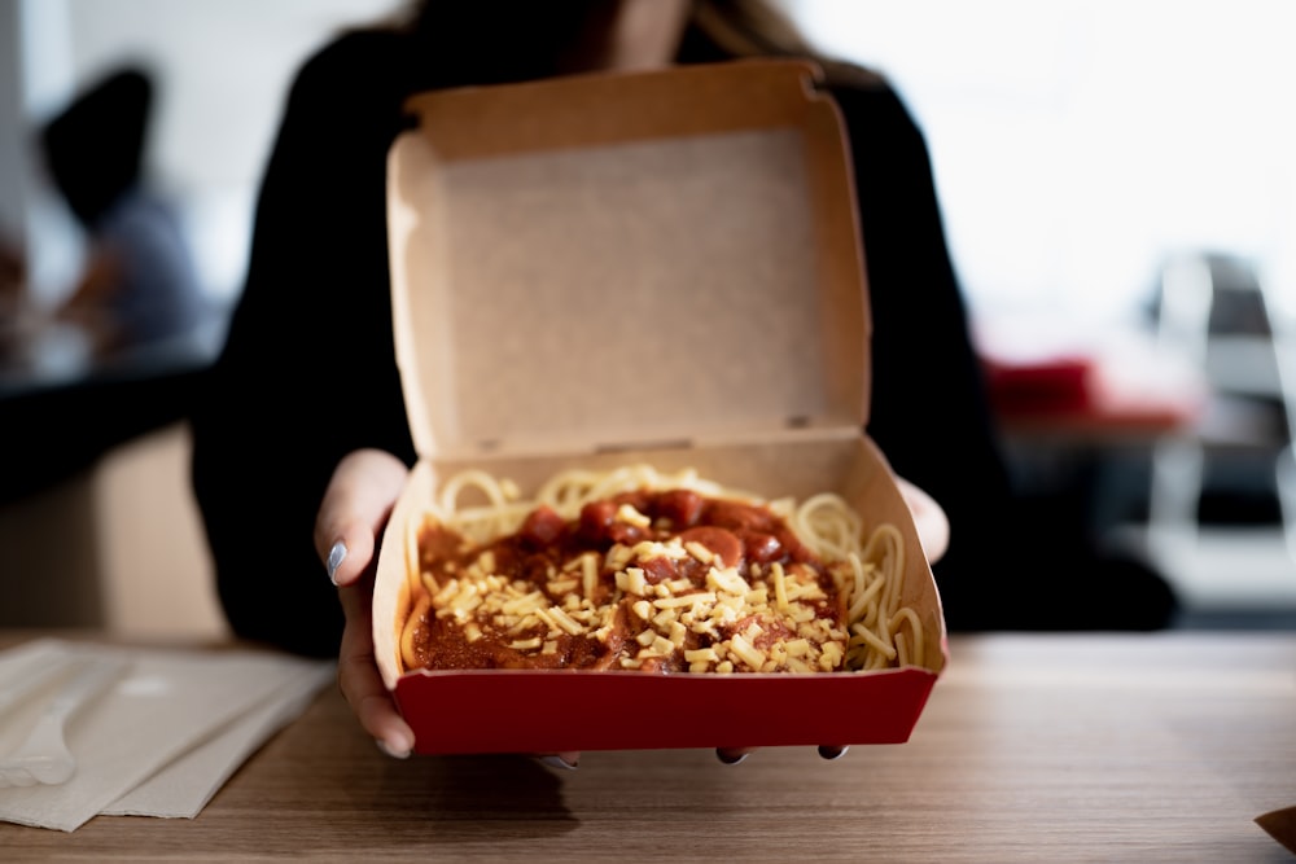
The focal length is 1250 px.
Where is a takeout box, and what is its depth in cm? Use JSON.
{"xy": [638, 362], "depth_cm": 37.7}
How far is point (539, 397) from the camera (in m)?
0.38
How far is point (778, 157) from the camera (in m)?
0.37
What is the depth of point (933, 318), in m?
0.42
